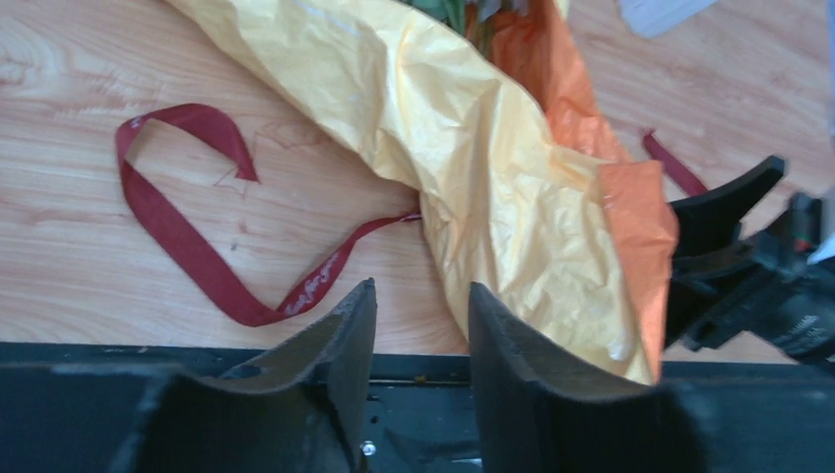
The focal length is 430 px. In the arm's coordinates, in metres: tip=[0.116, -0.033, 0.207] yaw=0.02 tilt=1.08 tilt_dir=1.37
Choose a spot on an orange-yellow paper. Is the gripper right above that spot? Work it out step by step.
Orange-yellow paper: pixel (372, 68)
Going straight down, the gripper lands at: (321, 296)
Gap right in the picture ≈ 0.008 m
Gap up in the picture ≈ 0.140 m
Picture right, in the arm's axes = (cos(yaw), sin(yaw)) = (cos(0.02), sin(0.02)) = (1.000, 0.020)
Picture up, in the arm's axes = (-sin(yaw), cos(yaw)) = (-0.020, 1.000)
Move = gap right * picture right + gap up * picture up = 0.008 * (1.000, 0.020) + 0.140 * (-0.020, 1.000) = (0.005, 0.140) m
Goal = tip + move = (0.116, -0.033) + (0.005, 0.140) = (0.121, 0.107) m
Distance to move = sqrt(0.005^2 + 0.140^2) = 0.140 m
Lined up (within 0.02 m)? 0.140 >= 0.02, so no
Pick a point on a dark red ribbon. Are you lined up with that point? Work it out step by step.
Dark red ribbon: pixel (201, 120)
Going straight down, the gripper lands at: (321, 296)
Gap right in the picture ≈ -0.094 m
Gap up in the picture ≈ 0.121 m
Picture right, in the arm's axes = (cos(yaw), sin(yaw)) = (cos(0.02), sin(0.02)) = (1.000, 0.020)
Picture up, in the arm's axes = (-sin(yaw), cos(yaw)) = (-0.020, 1.000)
Move = gap right * picture right + gap up * picture up = -0.094 * (1.000, 0.020) + 0.121 * (-0.020, 1.000) = (-0.096, 0.119) m
Goal = tip + move = (0.116, -0.033) + (-0.096, 0.119) = (0.020, 0.086) m
Distance to move = sqrt((-0.096)^2 + 0.119^2) = 0.153 m
Lined up (within 0.02 m)? 0.153 >= 0.02, so no
